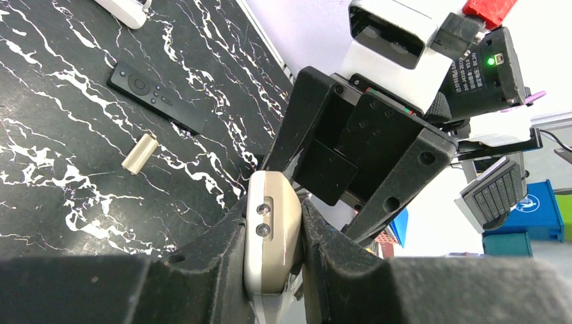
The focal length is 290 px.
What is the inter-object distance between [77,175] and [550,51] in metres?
0.86

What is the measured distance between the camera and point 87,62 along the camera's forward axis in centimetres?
36.6

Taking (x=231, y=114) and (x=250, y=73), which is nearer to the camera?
(x=231, y=114)

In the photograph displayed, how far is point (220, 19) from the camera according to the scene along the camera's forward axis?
57.7cm

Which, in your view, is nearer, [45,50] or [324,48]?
[45,50]

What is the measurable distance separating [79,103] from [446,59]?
387mm

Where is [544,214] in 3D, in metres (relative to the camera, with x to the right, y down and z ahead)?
(1.953, 0.371, 2.131)

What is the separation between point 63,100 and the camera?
33.7 cm

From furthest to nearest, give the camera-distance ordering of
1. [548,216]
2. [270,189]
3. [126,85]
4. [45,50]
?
[548,216] → [126,85] → [45,50] → [270,189]

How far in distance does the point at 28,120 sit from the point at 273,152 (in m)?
0.29

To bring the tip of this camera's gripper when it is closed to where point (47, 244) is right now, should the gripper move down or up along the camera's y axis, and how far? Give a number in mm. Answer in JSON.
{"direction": "down", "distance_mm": 66}

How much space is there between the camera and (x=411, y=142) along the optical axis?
0.17m

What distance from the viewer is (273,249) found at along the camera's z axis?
0.10 metres

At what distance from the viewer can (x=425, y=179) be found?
15.8 cm

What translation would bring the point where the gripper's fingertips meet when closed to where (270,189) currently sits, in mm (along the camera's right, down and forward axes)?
(-2, -8, -39)

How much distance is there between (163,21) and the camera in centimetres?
46.8

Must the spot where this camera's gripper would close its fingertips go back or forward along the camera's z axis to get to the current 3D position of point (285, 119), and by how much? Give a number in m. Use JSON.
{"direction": "forward", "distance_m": 0.034}

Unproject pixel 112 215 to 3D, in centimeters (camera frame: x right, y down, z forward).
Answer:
(-20.8, 6.3, 35.9)

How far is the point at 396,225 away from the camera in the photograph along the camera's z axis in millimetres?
927

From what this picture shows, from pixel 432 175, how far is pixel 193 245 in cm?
13.1

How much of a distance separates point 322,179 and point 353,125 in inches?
2.01

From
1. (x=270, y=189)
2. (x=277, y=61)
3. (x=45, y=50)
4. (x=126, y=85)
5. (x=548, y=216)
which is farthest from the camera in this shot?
(x=548, y=216)

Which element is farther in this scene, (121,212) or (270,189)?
(121,212)

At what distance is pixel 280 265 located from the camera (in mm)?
97

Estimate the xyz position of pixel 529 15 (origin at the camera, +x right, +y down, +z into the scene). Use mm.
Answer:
(473, -284, 548)

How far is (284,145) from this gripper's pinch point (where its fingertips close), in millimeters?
46

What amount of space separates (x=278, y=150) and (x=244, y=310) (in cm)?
10.3
